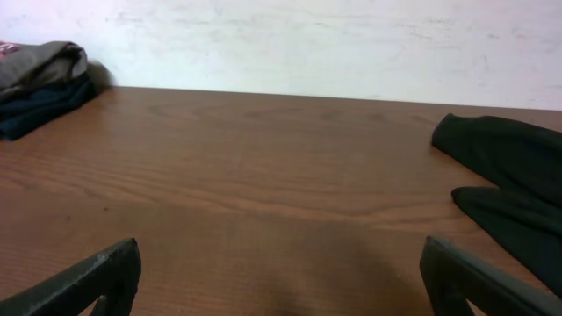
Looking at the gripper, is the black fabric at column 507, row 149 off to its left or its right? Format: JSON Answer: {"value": "right"}
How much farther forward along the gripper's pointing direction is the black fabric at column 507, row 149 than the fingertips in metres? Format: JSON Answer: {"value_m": 0.294}
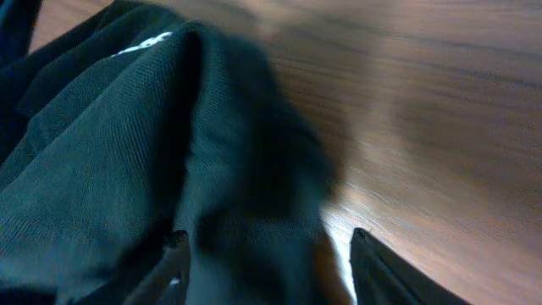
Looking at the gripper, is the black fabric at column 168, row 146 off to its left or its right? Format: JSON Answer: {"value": "left"}
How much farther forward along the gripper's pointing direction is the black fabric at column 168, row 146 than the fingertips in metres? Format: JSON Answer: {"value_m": 0.073}
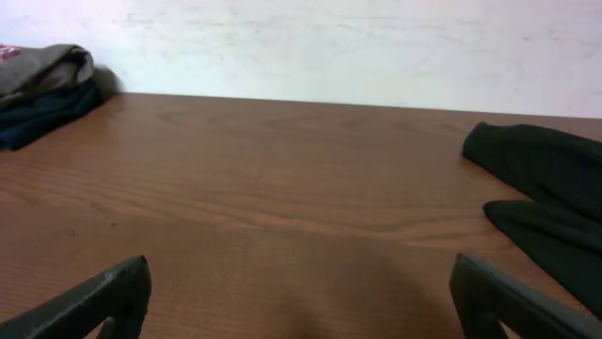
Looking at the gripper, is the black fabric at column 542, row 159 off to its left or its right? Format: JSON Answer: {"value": "right"}
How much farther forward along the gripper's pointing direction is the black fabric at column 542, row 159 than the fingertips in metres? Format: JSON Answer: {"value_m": 0.295}
